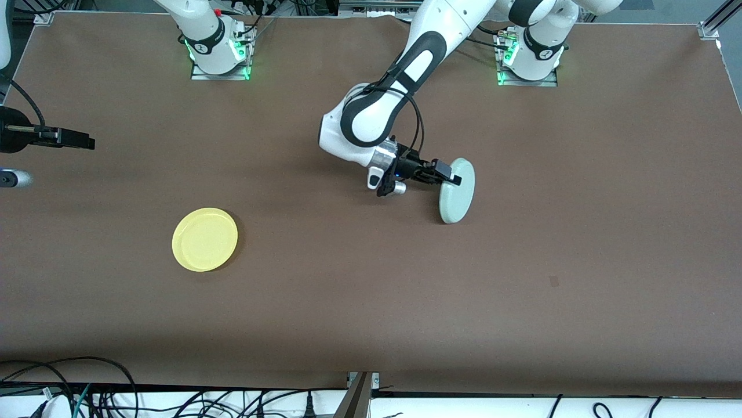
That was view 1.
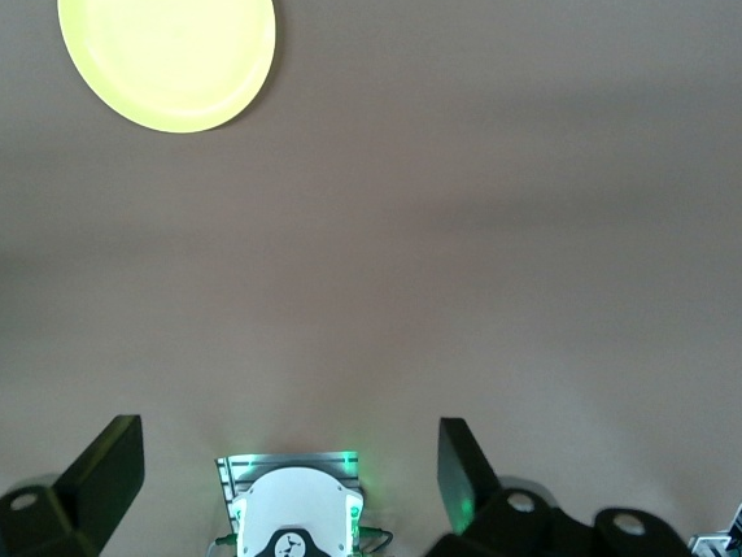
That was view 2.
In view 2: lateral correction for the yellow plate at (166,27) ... Left
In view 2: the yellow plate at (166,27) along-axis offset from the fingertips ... 0.309 m
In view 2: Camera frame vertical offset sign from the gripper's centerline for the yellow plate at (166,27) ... Up
